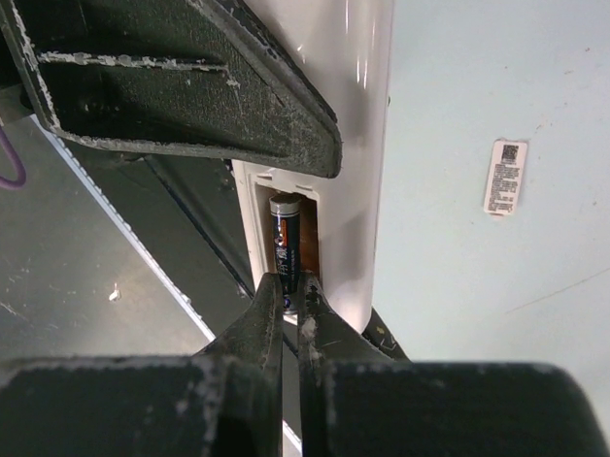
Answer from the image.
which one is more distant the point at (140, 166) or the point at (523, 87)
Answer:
The point at (140, 166)
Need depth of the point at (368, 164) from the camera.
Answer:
0.114 metres
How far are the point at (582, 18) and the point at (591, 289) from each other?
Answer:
0.205 metres
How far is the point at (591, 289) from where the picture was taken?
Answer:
0.343 metres
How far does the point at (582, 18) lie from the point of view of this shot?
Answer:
0.289 metres
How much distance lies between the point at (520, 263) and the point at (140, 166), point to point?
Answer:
0.337 metres
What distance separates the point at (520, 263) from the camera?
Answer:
0.346 metres
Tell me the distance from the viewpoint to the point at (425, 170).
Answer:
0.336 metres
